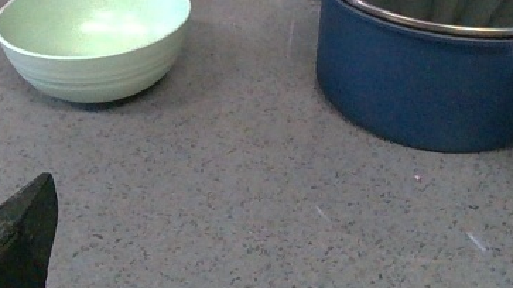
**Question:** How far would my fingertips travel in a straight line to get to the green bowl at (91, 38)?
**Answer:** 364 millimetres

